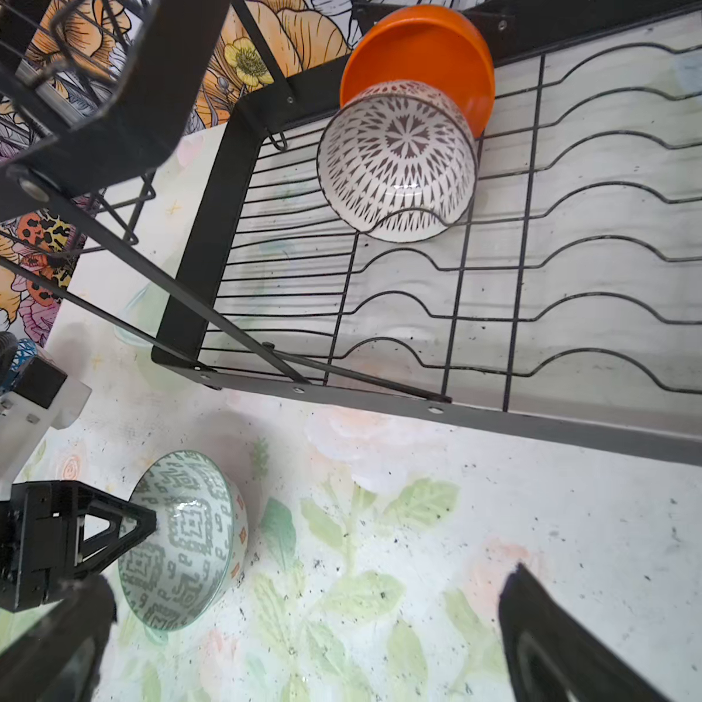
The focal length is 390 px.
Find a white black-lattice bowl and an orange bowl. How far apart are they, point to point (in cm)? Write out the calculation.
White black-lattice bowl: at (400, 161), depth ≈ 31.3 cm
Orange bowl: at (422, 48), depth ≈ 27.9 cm
Gap in the image plane ≈ 5.8 cm
Depth gap = 31.3 - 27.9 = 3.4 cm
Straight-line distance = √(gap in the image plane² + depth gap²) = √(5.8² + 3.4²) = 6.7 cm
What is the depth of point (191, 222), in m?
0.51
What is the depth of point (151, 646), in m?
0.34
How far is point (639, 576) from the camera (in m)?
0.20
